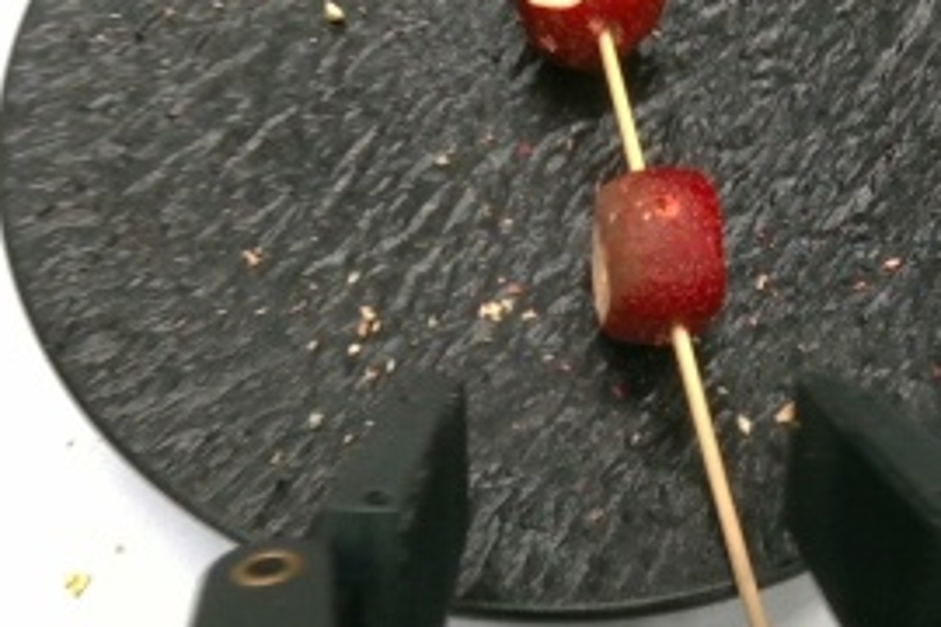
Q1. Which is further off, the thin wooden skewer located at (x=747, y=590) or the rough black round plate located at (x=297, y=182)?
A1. the rough black round plate

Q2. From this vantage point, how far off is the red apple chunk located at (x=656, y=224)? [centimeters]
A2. 11.8 centimeters

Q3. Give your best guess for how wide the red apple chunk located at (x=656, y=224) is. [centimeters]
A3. 2.0 centimeters

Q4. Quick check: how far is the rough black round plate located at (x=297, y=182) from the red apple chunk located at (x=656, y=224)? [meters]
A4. 0.074 meters

